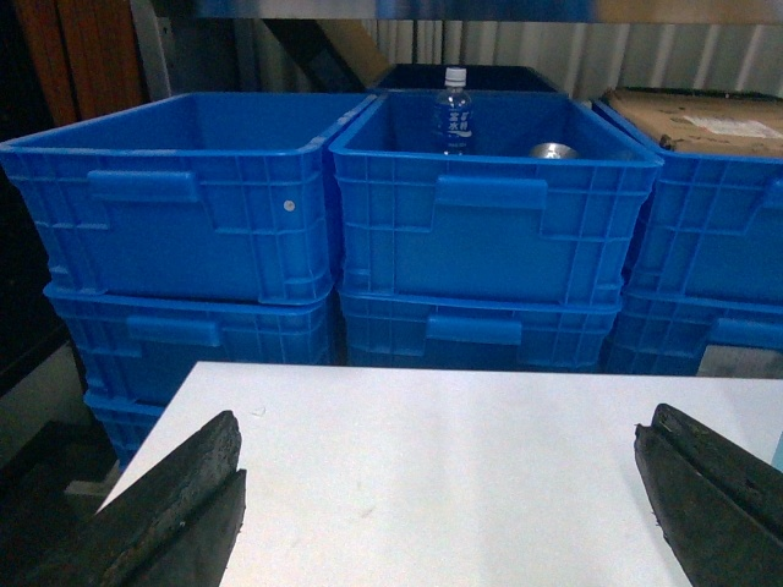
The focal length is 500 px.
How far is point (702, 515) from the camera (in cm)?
8.4
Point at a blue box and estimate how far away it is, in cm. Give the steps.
Position in the image: (498, 225)
Edge pixels: (343, 193), (642, 201)
Apparent size = sqrt((642 - 343)^2 + (201 - 193)^2) = 299 px
True size: about 29.1 cm
Distance = focal length * true size / apparent size = 500 * 29.1 / 299 = 48.7 cm
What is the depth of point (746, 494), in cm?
7.4
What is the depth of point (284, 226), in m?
0.477
